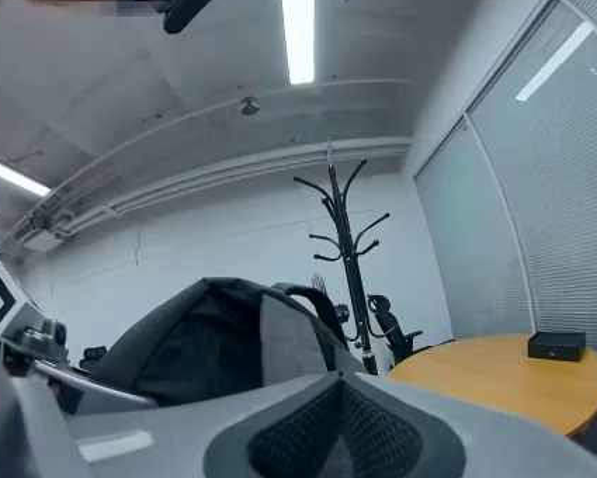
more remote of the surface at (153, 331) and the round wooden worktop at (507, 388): The round wooden worktop at (507, 388).
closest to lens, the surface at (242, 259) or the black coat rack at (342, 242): The black coat rack at (342, 242).
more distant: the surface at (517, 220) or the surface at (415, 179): The surface at (415, 179).
